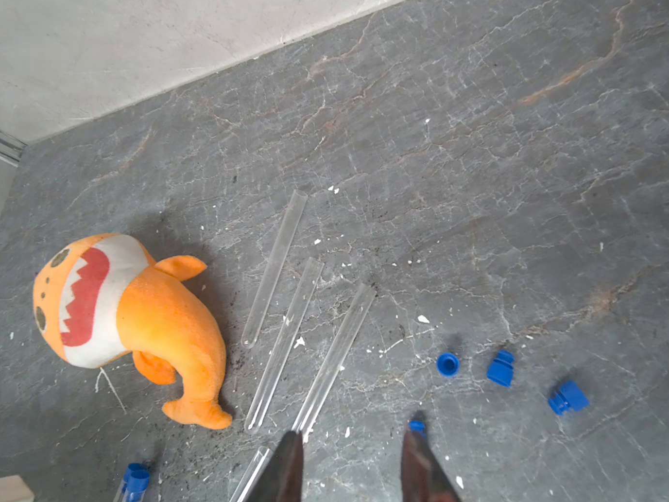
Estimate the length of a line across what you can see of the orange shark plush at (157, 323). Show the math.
True size ≈ 18.6 cm
Endpoints: (47, 263), (225, 361)
Size in the image = sqrt((225 - 47)^2 + (361 - 263)^2) = 203 px
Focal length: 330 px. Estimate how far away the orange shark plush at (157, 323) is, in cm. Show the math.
Distance from the camera = focal length * true size / size in the image = 330 * 18.6 / 203 = 30.2 cm
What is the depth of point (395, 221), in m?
0.292
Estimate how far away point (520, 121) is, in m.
0.277
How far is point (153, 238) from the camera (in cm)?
40.2
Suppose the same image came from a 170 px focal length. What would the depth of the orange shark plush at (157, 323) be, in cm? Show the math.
Distance from the camera = focal length * true size / size in the image = 170 * 18.6 / 203 = 15.6 cm
